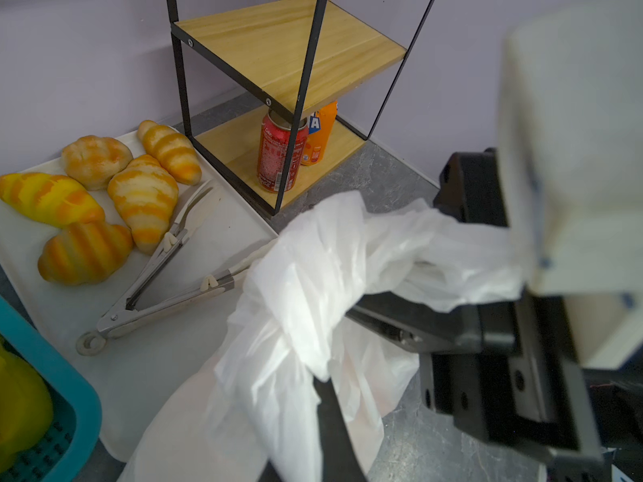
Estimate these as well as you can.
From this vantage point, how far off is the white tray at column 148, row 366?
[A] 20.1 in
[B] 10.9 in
B
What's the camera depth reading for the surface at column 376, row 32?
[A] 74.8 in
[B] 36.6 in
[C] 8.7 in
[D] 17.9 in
D
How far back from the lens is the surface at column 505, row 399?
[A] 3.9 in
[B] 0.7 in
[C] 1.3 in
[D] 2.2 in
A
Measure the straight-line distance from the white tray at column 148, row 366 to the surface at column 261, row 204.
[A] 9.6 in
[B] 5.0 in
A
